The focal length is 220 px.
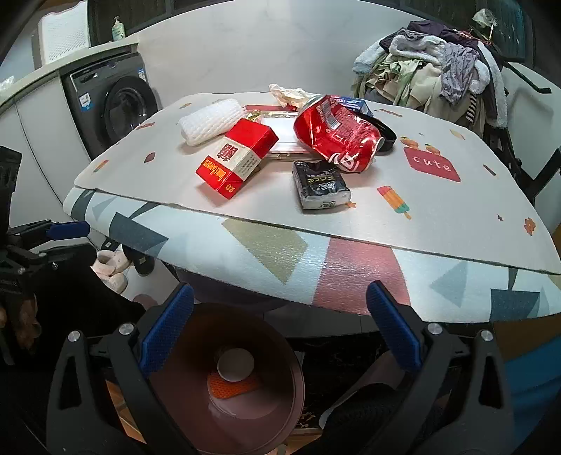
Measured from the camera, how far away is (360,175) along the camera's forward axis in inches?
9.72

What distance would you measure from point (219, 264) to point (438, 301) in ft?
0.645

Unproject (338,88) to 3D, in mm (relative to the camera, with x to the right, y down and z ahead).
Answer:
(338, -793, 1051)

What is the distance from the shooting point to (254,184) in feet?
0.806

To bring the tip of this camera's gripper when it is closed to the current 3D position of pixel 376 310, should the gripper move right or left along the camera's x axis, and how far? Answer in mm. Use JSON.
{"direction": "right", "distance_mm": 47}

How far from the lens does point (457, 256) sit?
159 millimetres

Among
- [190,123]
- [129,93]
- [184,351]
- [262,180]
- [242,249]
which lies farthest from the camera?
[129,93]

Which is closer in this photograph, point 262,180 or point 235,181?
point 235,181

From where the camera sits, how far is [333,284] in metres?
0.164

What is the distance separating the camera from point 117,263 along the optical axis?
0.724 m

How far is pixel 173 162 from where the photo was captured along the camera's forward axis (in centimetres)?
30.1

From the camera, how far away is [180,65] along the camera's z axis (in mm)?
934

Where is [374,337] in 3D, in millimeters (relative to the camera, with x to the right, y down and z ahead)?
(285, 345, 543)

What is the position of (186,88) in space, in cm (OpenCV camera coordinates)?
(-58.8, -84.6, 105.9)

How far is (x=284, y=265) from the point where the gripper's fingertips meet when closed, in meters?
0.048

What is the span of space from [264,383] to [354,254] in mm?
387

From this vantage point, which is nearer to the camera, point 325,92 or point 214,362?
point 214,362

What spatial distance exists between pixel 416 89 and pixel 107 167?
0.963 m

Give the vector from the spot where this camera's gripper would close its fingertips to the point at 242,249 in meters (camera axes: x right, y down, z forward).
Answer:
(-0.035, -0.014, 0.060)

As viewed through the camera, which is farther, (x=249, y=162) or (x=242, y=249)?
(x=249, y=162)

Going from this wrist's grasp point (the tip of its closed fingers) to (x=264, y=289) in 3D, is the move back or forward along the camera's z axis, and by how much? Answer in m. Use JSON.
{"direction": "forward", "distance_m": 0.042}

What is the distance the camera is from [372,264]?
6.64 inches

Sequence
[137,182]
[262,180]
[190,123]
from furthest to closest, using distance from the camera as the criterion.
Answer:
1. [190,123]
2. [137,182]
3. [262,180]

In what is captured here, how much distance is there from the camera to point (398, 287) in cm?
15.3

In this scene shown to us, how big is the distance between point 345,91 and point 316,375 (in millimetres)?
1355

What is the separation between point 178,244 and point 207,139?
20.9 centimetres

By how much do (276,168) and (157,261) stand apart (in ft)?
2.424
